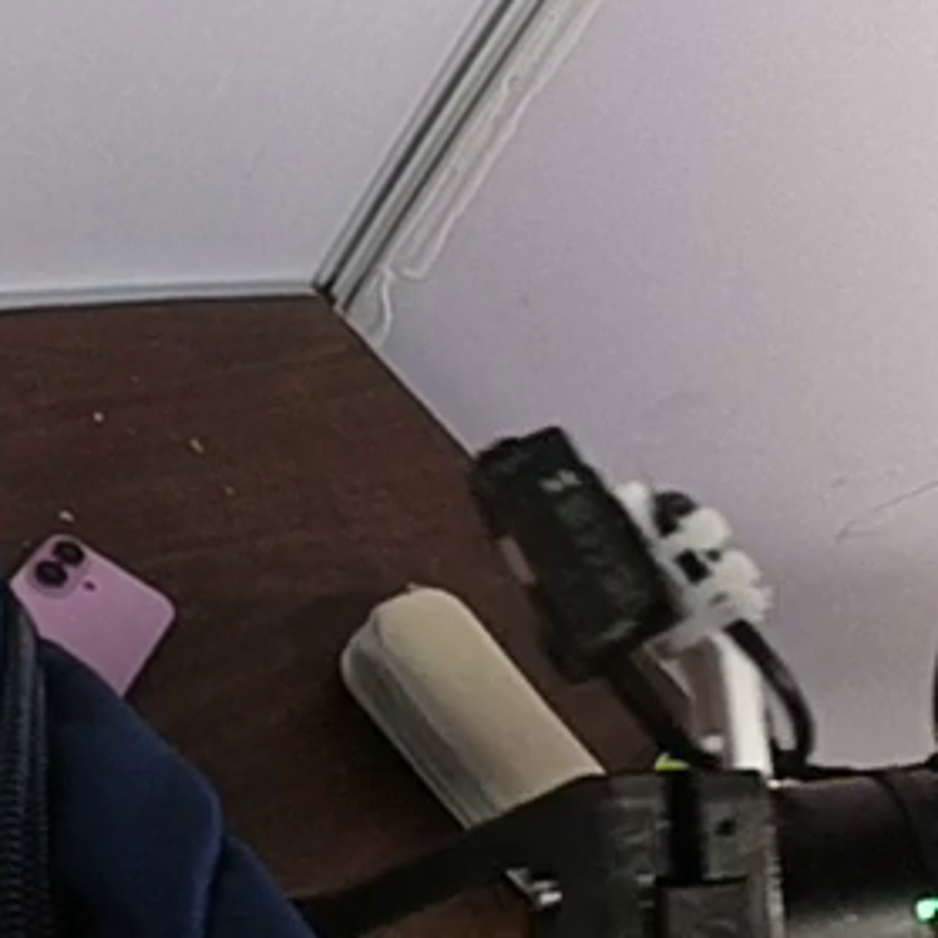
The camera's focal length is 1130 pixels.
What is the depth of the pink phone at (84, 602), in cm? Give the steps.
Physical size ≈ 7.2 cm
Endpoints: (25, 558), (152, 652)
Apparent size = √((152 − 25)² + (652 − 558)²) = 158 px
Depth = focal length × physical size / apparent size = 1130 × 7.2 / 158 = 51.5 cm
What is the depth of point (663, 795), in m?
0.20
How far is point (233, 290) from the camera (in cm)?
77.5
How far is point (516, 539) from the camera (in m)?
0.23
